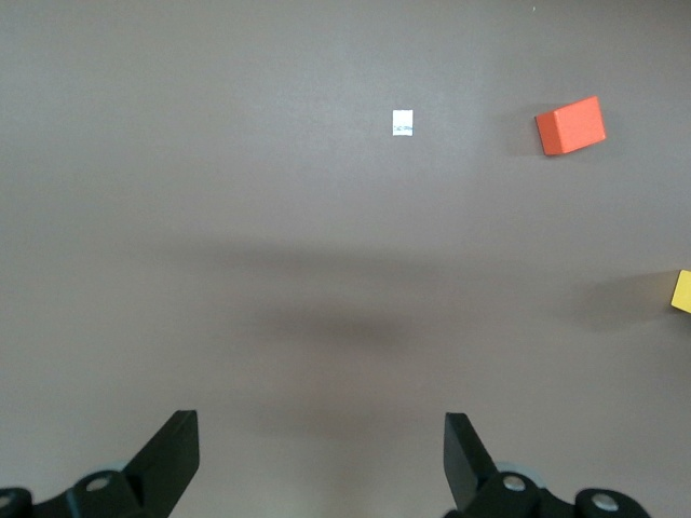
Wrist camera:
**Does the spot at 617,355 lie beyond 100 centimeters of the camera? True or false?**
False

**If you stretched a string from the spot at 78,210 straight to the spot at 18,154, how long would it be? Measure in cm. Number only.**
9.6

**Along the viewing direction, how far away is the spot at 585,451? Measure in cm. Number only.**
60.7

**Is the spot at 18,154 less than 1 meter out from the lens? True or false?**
True

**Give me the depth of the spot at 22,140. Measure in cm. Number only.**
51.7

